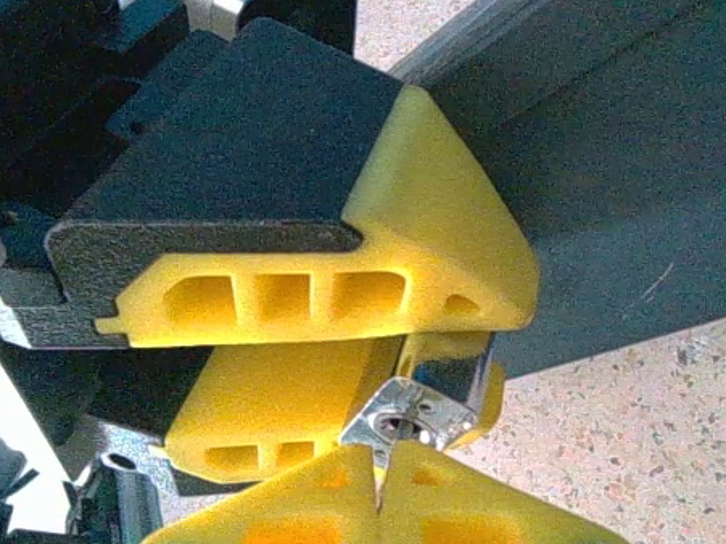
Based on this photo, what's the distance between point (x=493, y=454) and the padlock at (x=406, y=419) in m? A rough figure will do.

0.14 m

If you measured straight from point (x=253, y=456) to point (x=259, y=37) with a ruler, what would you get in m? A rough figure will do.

~0.08 m

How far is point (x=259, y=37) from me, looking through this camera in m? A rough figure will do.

Close to 0.11 m.

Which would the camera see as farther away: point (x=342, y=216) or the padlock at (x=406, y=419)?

It's the padlock at (x=406, y=419).

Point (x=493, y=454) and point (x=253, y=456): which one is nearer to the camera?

Looks like point (x=253, y=456).

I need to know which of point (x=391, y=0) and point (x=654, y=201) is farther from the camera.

I'd go with point (x=391, y=0).

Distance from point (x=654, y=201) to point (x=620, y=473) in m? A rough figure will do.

Straight line: 0.11 m.

